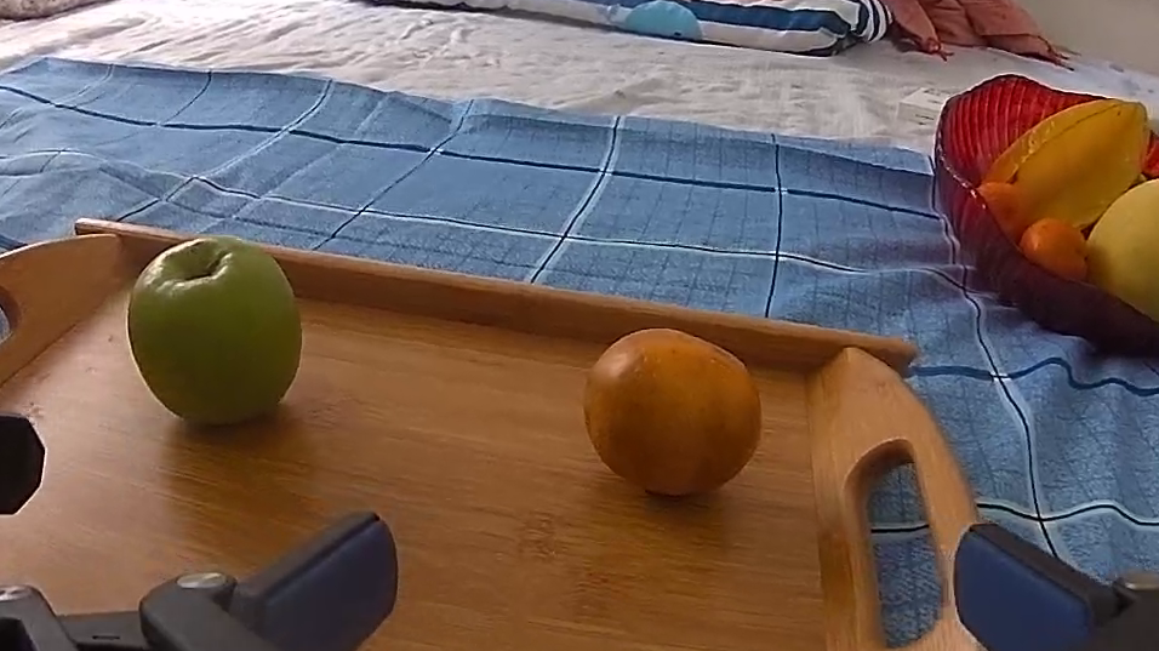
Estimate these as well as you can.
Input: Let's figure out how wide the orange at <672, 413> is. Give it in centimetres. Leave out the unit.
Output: 5.4
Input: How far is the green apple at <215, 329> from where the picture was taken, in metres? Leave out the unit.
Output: 0.252
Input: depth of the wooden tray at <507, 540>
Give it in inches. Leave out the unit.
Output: 9.9
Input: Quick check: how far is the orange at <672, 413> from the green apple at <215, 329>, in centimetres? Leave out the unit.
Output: 14.2
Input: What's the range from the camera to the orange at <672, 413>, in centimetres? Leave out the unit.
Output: 25.4
